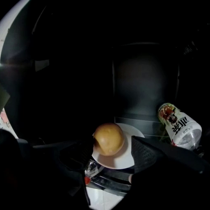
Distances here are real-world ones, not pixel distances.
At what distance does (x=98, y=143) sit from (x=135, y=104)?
0.242 m

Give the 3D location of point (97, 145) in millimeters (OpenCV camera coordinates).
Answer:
(-14, 71, 98)

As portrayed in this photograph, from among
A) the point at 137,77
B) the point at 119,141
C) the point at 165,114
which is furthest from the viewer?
the point at 137,77

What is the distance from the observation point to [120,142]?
0.324ft

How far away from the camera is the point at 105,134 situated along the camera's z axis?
0.323ft

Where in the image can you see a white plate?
(137, 134)

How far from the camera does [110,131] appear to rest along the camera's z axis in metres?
0.101

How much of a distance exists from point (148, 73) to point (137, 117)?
0.205m

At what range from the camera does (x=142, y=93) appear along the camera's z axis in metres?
0.242

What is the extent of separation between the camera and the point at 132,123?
0.280 meters

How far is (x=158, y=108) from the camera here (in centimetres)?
22.4

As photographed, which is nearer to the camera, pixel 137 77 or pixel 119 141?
pixel 119 141

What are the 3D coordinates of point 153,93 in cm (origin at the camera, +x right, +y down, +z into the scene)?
(20.5, -5.1, 22.1)

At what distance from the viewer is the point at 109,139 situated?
95 mm

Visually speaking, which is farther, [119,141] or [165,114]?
[165,114]

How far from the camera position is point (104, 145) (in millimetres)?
94

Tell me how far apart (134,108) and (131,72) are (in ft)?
0.536

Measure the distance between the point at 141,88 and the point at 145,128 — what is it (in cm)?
19.1

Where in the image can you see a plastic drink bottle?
[179, 125]
